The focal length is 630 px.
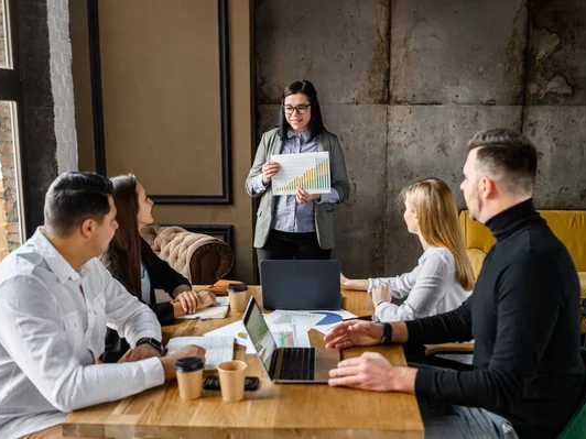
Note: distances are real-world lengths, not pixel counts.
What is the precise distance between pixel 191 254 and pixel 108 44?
169 cm

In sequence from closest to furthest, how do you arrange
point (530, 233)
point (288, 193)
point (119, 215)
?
point (530, 233)
point (119, 215)
point (288, 193)

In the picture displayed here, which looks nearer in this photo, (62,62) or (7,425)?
(7,425)

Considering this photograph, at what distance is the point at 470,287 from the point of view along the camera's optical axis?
243 centimetres

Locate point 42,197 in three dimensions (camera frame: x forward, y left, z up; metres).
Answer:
(4.04, 1.62, 0.14)

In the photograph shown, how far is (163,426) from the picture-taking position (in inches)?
60.5

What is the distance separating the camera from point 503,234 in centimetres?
179

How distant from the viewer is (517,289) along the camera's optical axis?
1.63 meters

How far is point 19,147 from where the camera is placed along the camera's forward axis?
394 cm

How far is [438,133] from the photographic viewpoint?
474 centimetres

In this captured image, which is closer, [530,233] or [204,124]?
[530,233]

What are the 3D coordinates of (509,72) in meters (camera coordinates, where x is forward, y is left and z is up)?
(4.63, -1.58, 1.08)

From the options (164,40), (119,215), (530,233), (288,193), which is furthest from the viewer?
(164,40)

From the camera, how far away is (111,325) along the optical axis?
223cm

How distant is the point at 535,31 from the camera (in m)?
4.57

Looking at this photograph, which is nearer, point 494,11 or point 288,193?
point 288,193

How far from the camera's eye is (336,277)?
2385 mm

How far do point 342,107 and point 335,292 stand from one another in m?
2.60

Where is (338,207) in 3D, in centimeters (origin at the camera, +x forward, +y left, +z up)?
(487, -35, 9)

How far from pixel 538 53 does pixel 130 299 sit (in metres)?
3.65

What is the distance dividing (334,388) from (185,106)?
3.15 meters

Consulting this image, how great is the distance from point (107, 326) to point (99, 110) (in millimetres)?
2573

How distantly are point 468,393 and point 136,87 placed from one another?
3.52 m
